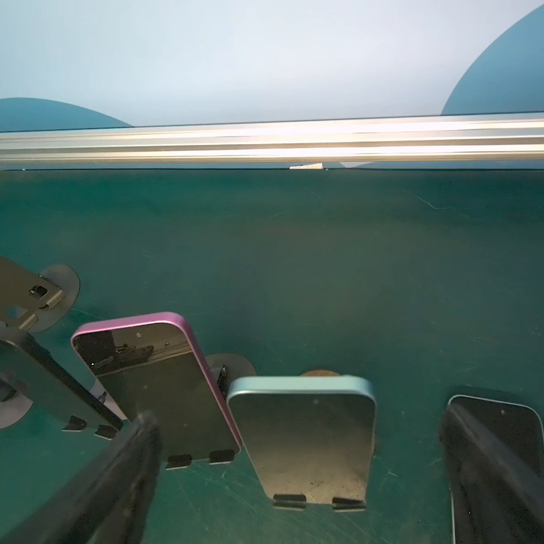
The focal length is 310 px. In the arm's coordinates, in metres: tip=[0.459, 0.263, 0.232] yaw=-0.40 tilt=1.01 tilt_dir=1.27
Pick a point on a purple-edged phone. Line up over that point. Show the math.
Purple-edged phone: pixel (140, 354)
Where the gripper would land: (315, 430)
Error right in the image ≈ -0.105 m
Error up in the image ≈ 0.040 m
Image right, in the arm's axes = (cos(yaw), sin(yaw)) = (cos(-0.40), sin(-0.40)) = (0.921, -0.389)
Image up, in the arm's axes = (-sin(yaw), cos(yaw)) = (0.389, 0.921)
Move = error right × image right + error up × image up = -0.105 × (0.921, -0.389) + 0.040 × (0.389, 0.921) = (-0.081, 0.078) m
Goal = tip + move = (0.459, 0.263) + (-0.081, 0.078) = (0.378, 0.341) m
Length of the move = √((-0.081)² + 0.078²) = 0.112 m
Lined up to begin with (within 0.02 m)? 0.112 ≥ 0.02, so no
